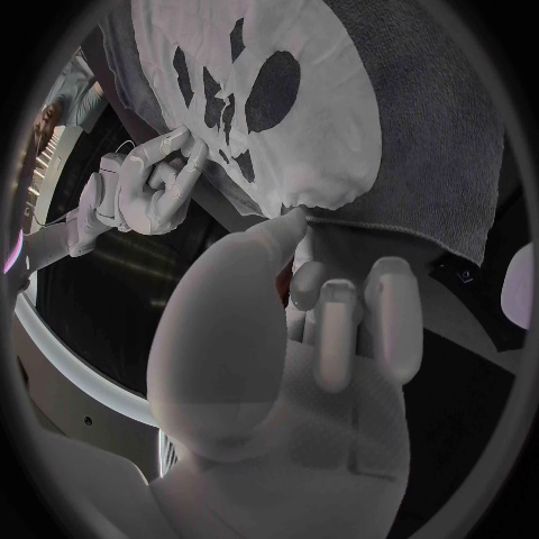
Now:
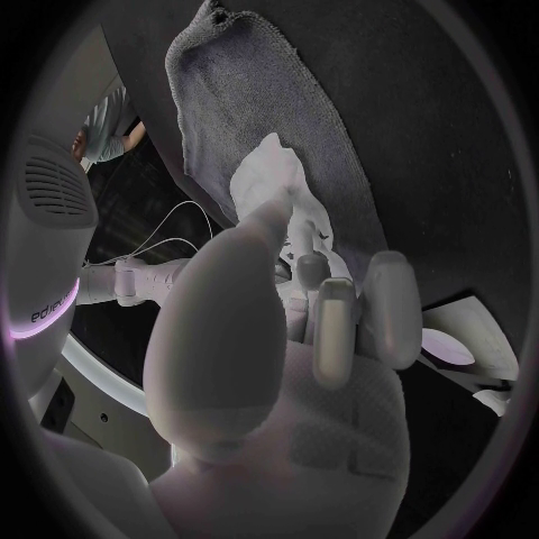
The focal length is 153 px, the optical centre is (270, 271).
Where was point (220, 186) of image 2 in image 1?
[144, 86]
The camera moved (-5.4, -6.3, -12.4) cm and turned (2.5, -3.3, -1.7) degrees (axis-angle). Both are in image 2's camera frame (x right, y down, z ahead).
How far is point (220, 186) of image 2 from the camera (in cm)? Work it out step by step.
Same point in image 1: (144, 86)
Lens distortion: too large to triangulate
Estimated depth ≈ 22.6 cm
